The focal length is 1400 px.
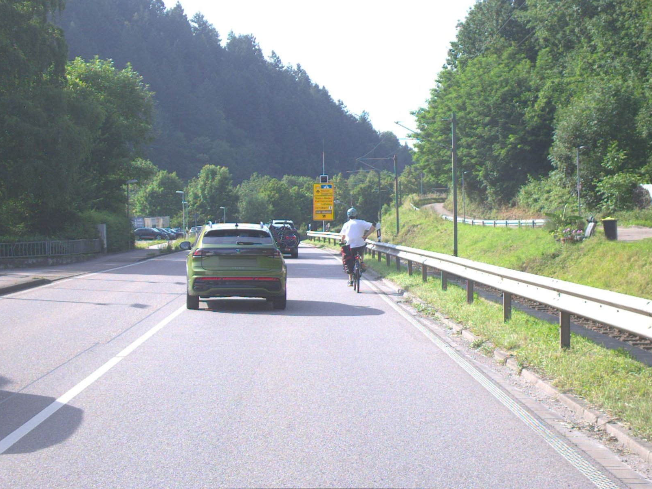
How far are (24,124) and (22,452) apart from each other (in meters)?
41.8

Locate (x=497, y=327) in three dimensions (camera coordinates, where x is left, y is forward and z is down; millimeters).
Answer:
(-2170, 17679, 1042)

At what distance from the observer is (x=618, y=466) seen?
28.9 ft

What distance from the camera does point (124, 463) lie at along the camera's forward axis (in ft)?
28.9

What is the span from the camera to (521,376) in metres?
14.0

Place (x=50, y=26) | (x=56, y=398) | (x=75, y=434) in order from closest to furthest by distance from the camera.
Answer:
(x=75, y=434)
(x=56, y=398)
(x=50, y=26)

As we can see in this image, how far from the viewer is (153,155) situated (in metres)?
72.7

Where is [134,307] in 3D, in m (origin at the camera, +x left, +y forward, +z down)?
(3.35, 24.38, 1.08)

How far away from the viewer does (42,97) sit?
51.4 m

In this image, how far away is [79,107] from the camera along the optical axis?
52075 millimetres

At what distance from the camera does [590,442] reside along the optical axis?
32.1 feet

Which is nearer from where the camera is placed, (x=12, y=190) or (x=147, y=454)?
(x=147, y=454)

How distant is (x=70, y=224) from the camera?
183 ft

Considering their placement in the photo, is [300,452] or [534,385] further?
[534,385]

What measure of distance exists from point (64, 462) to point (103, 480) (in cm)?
79

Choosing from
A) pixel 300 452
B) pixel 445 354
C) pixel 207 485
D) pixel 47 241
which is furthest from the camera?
pixel 47 241

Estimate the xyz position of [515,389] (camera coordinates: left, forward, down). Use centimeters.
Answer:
(-173, 1277, 132)

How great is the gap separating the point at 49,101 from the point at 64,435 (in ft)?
138

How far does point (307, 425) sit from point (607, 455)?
2.41m

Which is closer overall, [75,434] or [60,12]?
[75,434]

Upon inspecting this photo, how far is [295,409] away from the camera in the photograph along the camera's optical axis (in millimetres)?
11361

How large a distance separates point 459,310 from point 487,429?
11.5m

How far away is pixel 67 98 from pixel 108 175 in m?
14.2
